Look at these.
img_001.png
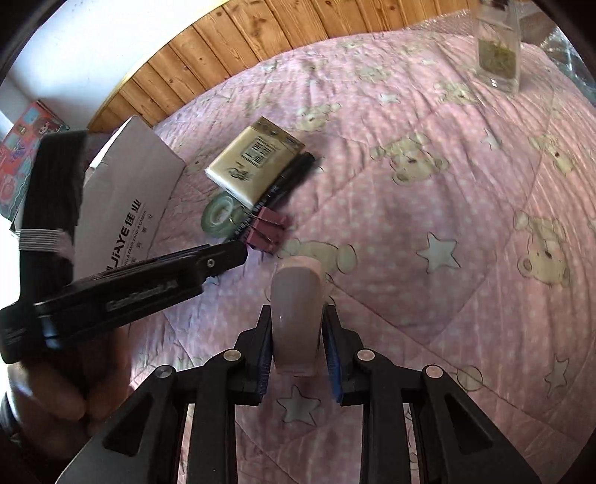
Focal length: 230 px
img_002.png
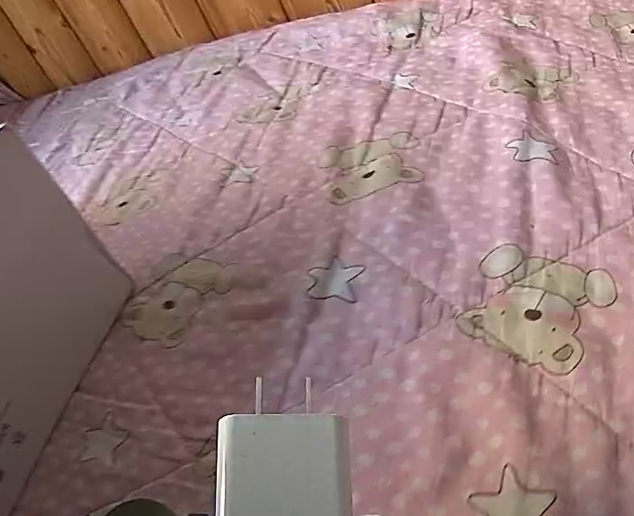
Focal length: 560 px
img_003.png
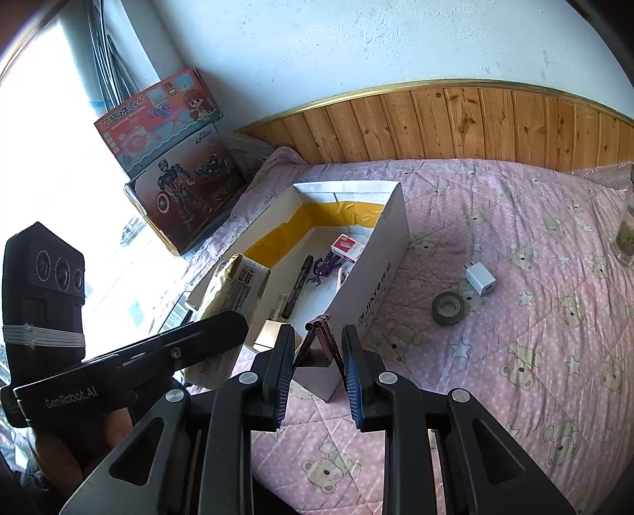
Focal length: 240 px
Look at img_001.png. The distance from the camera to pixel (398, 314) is 11.8 centimeters.
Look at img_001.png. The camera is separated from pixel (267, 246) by 16.9 centimeters.
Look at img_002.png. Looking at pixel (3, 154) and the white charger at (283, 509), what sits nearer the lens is the white charger at (283, 509).
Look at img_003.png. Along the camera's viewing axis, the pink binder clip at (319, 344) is 12.7 centimeters out.
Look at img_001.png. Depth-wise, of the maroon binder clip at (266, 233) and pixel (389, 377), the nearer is pixel (389, 377).
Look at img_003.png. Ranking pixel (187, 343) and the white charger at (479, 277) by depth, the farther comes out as the white charger at (479, 277).
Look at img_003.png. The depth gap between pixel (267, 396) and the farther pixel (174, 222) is 65.6 centimeters.
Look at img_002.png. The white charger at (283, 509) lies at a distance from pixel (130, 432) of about 14.4 centimeters.
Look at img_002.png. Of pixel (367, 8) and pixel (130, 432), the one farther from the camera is pixel (367, 8).
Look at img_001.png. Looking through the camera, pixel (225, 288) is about 17.6 centimeters away.
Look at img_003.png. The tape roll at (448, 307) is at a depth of 29.8 centimeters.
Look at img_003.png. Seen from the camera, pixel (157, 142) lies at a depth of 64.3 centimeters.
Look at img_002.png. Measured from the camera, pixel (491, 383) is 18.7 centimeters away.
